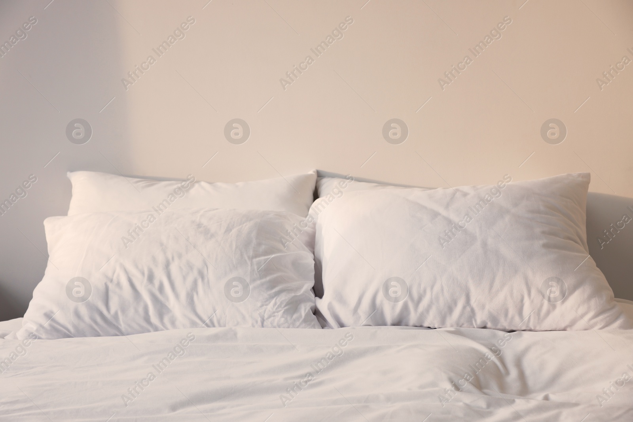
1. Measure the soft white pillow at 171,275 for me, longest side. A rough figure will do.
2 ft
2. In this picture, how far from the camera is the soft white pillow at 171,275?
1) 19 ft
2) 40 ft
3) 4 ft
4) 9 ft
3)
